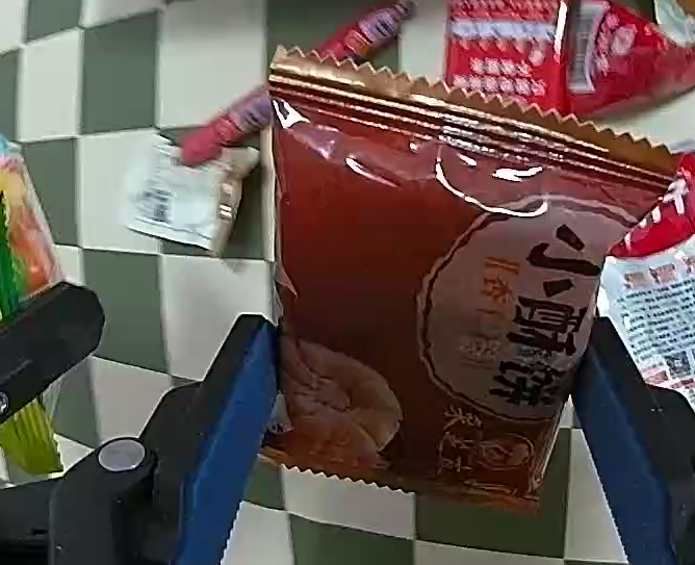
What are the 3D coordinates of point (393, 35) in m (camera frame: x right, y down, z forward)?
(0.019, -0.108, 0.267)

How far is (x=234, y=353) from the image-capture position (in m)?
0.108

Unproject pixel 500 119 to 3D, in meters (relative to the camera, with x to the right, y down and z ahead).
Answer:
(0.023, -0.024, 0.091)

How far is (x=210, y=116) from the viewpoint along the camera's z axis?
1.050 feet

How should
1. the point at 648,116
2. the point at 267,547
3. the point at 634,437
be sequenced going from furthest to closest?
1. the point at 267,547
2. the point at 648,116
3. the point at 634,437

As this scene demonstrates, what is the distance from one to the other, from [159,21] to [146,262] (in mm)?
140

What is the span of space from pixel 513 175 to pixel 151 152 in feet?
0.960

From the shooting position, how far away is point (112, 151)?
0.372 metres

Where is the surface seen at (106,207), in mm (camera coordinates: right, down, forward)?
(-151, -42, 382)

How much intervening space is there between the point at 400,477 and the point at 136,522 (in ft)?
0.216

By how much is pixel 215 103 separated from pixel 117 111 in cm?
8.7

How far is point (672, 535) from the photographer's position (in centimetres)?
6.7

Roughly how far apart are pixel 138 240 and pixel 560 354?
312 millimetres

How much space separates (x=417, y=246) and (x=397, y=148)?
16 millimetres

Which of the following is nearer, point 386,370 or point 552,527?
point 386,370

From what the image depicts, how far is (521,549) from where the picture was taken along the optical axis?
0.897 feet

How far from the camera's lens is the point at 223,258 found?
1.119 ft

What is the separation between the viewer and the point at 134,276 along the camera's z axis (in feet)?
1.235

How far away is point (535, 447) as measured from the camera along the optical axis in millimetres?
117

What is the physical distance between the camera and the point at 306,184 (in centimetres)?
10.0

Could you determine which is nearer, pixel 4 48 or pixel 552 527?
pixel 552 527

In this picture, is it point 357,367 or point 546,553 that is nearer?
point 357,367

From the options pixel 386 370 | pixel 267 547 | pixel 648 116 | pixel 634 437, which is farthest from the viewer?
pixel 267 547
